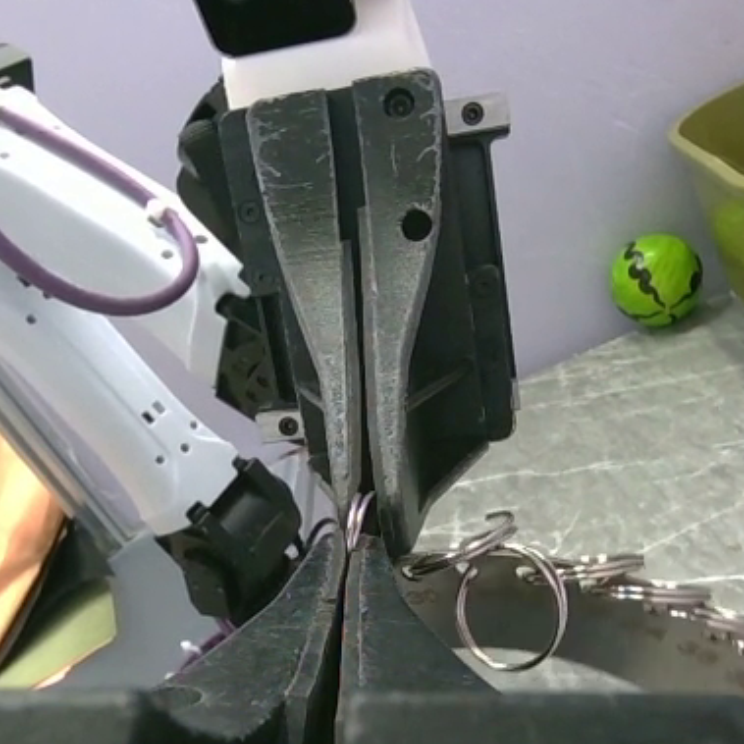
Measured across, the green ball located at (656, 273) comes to 0.08 m.
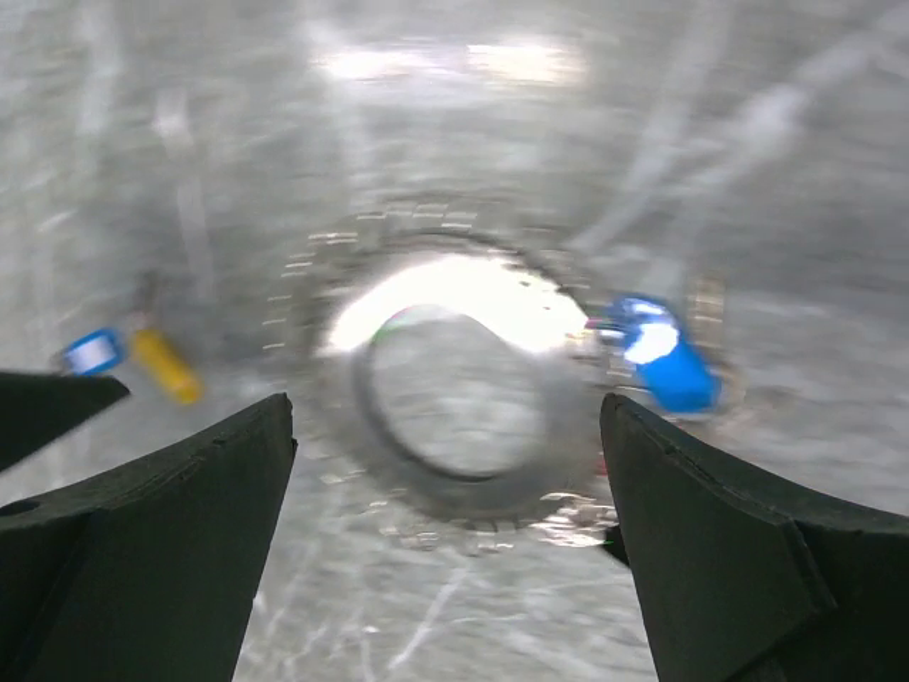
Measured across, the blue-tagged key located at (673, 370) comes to 0.02 m.
